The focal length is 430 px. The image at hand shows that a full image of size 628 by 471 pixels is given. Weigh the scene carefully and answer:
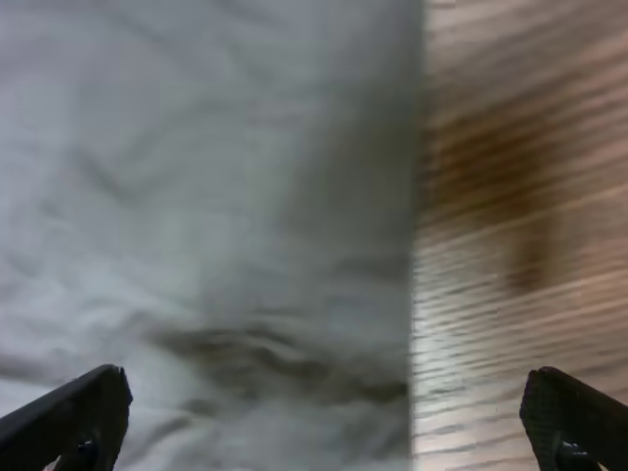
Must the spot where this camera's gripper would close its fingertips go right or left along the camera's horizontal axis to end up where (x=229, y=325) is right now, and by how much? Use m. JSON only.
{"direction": "left", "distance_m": 0.030}

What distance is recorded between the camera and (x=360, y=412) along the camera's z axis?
0.457 ft

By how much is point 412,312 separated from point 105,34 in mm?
115

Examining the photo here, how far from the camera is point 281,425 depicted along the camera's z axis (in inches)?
5.82

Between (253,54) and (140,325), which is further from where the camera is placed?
(140,325)

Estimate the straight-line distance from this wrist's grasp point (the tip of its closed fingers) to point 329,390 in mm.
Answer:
47

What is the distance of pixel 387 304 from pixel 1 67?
13.2cm

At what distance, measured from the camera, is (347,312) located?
128 mm

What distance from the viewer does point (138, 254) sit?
13.7cm

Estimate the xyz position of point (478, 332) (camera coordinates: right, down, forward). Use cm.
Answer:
(4.8, 2.8, 12.1)

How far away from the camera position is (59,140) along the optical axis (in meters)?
0.129

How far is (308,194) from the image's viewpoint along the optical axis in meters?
0.118

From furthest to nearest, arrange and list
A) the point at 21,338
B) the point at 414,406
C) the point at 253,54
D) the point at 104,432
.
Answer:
the point at 21,338
the point at 414,406
the point at 253,54
the point at 104,432

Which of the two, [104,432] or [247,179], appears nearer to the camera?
[104,432]

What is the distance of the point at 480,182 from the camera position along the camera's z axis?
0.107m

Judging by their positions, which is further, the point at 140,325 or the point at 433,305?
the point at 140,325

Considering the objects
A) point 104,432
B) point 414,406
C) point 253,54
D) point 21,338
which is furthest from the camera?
point 21,338

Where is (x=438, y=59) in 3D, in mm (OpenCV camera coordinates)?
(30, -42, 100)

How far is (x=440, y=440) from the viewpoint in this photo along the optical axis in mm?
136

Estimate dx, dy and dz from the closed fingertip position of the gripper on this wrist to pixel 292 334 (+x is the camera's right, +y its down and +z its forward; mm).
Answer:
(-9, -3, 40)

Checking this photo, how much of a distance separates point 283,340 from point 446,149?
0.076m

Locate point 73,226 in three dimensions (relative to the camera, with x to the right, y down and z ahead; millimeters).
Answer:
(-77, -3, 138)

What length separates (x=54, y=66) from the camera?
0.121 meters

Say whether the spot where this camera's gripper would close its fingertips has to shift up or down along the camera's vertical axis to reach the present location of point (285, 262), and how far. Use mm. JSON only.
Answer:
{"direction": "up", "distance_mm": 27}

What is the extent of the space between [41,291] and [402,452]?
0.136 meters

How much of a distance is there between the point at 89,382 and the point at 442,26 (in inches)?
4.23

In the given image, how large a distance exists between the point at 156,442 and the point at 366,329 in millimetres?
98
